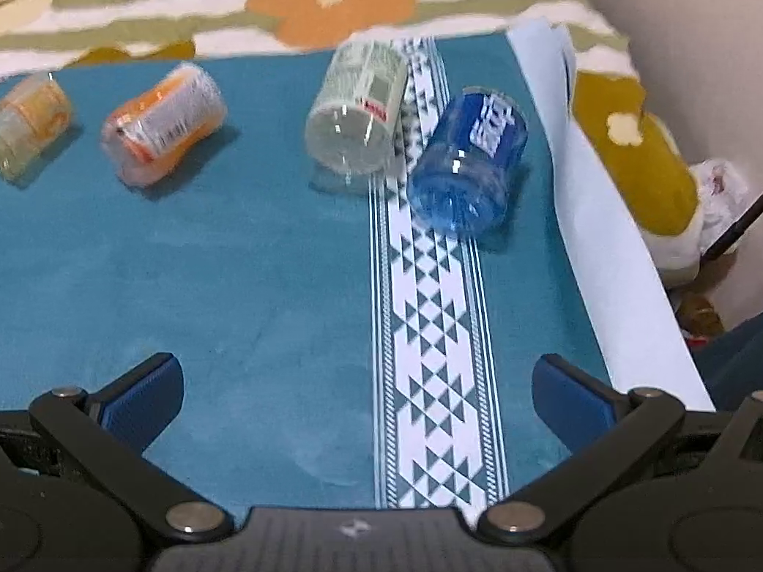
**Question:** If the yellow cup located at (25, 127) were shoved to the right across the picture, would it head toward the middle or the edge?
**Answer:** the middle

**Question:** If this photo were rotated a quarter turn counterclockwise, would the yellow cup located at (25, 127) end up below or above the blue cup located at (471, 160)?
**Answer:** below

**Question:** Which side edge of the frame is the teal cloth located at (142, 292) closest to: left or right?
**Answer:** left

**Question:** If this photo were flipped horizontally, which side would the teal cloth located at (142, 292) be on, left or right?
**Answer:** right

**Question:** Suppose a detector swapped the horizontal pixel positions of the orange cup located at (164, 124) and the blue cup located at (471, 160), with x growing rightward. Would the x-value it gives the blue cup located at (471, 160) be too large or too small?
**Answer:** too small

